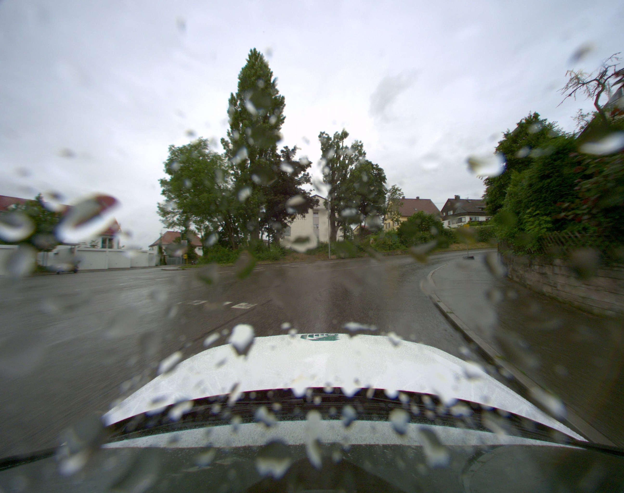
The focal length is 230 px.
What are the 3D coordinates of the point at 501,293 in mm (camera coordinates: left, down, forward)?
(-5102, 1310, 6422)

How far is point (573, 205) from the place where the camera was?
14.7ft

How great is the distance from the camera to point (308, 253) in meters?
26.3

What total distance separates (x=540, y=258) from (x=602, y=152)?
3479 millimetres

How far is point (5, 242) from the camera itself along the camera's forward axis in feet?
75.2

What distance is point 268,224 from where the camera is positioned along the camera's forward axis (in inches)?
1218

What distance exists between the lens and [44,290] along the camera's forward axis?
27.4ft

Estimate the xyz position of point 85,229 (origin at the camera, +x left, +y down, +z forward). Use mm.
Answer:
(36614, -2438, 37040)

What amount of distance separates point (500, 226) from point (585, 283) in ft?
15.0

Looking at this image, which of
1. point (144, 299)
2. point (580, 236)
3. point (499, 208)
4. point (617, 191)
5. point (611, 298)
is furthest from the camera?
point (499, 208)

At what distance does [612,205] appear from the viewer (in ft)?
12.5

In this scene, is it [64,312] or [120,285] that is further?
[120,285]

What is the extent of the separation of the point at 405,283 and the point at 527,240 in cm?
396

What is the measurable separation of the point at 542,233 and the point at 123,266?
137ft

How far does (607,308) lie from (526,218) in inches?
137

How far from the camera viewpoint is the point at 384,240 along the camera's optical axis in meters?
32.2

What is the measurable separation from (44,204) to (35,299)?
1024 inches

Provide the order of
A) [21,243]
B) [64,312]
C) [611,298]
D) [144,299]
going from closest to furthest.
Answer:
[611,298], [64,312], [144,299], [21,243]

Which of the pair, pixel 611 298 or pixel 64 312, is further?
pixel 64 312

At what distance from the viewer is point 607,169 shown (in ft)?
11.1

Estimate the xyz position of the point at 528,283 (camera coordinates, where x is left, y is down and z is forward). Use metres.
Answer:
(-6.26, 1.13, 6.90)

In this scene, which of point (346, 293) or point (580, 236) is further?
point (346, 293)

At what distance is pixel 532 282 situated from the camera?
6.65 metres
